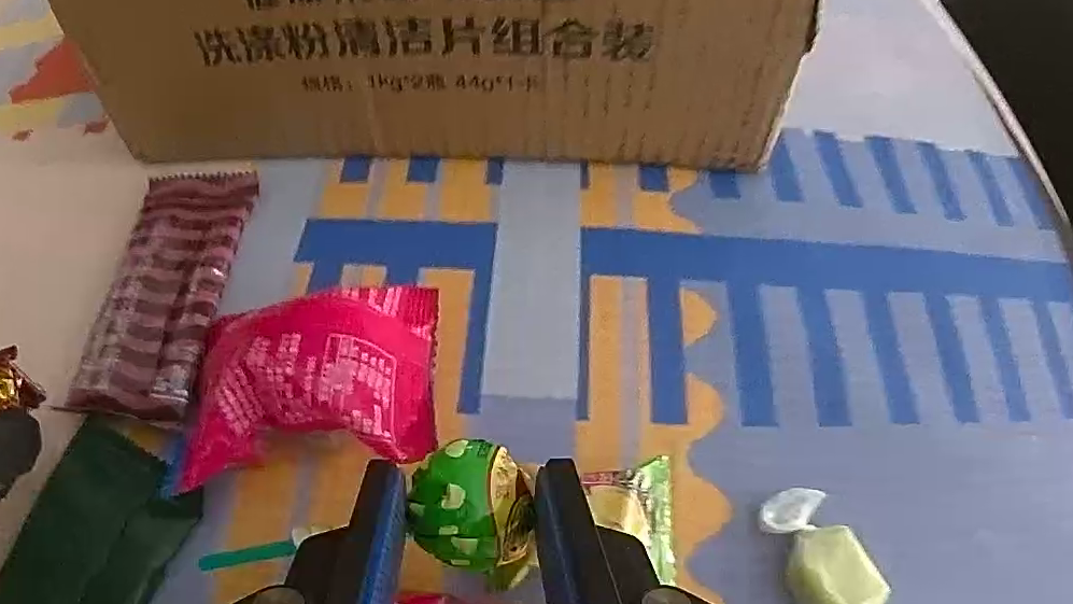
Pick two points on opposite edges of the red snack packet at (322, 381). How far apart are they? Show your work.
Real size ≈ 5.8 cm
Edge pixels: (201, 397), (432, 368)
Apparent size = sqrt((432 - 201)^2 + (397 - 368)^2) = 233 px
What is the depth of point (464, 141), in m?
0.21
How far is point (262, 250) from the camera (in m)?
0.21
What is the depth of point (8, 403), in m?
0.15
